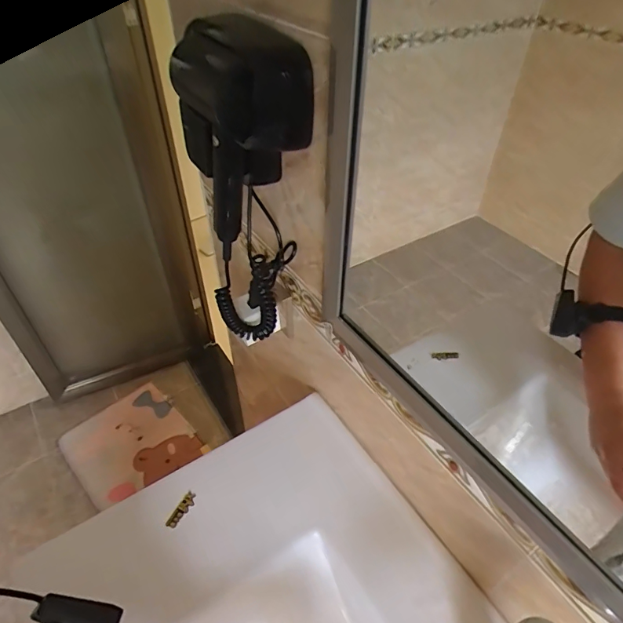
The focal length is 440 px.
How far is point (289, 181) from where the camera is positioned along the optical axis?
1.801ft

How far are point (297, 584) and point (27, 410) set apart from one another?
1.534 metres

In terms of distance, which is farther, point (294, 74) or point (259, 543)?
point (259, 543)

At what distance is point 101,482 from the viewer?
1.490 meters

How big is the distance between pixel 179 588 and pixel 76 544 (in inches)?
5.51

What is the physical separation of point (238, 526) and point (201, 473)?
0.089m

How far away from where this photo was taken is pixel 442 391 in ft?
2.459

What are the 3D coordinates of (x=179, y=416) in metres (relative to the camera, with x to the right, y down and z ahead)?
(-0.502, 0.398, 1.674)

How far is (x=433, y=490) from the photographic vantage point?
0.533 m

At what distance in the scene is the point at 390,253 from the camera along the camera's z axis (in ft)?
8.485

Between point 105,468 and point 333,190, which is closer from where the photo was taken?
point 333,190

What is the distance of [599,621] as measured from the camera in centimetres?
37.2

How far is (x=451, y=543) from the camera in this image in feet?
1.741

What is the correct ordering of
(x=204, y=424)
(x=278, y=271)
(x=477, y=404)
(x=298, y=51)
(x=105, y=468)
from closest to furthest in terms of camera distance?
1. (x=298, y=51)
2. (x=278, y=271)
3. (x=477, y=404)
4. (x=105, y=468)
5. (x=204, y=424)

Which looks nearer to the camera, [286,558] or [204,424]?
[286,558]

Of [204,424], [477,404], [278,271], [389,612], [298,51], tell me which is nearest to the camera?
[298,51]

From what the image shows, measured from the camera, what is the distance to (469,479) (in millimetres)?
456

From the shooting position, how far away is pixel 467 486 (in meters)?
0.458

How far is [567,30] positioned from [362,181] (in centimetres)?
118.9

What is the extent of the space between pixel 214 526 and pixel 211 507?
0.97 inches

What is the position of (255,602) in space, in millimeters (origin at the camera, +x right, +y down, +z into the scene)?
(-68, 353, 533)

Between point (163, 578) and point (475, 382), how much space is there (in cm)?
54.3

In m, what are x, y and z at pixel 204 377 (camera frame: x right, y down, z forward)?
(-0.462, 0.286, 1.900)
